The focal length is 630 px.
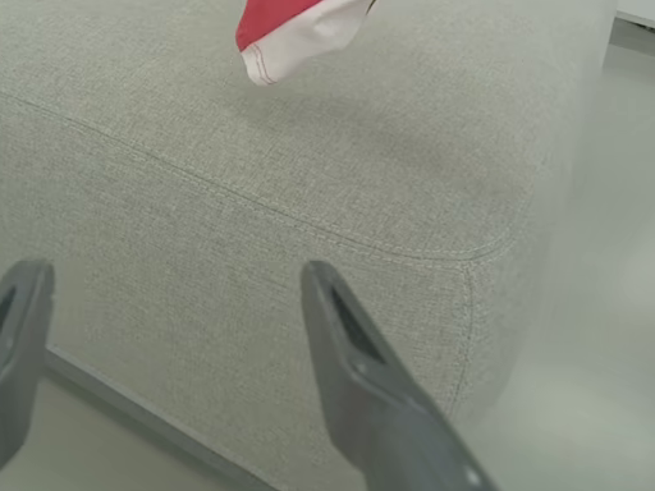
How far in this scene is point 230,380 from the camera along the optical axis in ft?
1.451

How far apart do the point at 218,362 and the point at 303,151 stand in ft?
0.518

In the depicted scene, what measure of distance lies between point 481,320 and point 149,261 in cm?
21.5

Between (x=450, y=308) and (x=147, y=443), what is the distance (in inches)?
13.69

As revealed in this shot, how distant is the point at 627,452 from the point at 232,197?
0.572 m

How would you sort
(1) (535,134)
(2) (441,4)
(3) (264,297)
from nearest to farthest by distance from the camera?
(3) (264,297)
(1) (535,134)
(2) (441,4)

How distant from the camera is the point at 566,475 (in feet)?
2.324

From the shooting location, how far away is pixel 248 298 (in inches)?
15.95

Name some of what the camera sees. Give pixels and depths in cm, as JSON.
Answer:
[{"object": "seat", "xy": [243, 155], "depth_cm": 41.3}]

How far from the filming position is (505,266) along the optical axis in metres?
0.427

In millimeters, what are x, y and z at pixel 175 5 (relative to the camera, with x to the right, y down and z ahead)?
(-128, -208, 525)

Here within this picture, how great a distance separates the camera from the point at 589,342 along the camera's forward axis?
87.4cm

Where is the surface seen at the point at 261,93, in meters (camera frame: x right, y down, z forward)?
(-0.047, -0.109, 0.451)

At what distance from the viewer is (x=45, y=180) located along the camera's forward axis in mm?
421

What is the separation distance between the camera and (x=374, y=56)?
0.521 metres

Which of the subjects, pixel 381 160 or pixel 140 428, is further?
pixel 140 428

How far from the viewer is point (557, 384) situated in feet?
2.640

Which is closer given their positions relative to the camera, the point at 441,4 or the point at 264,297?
the point at 264,297
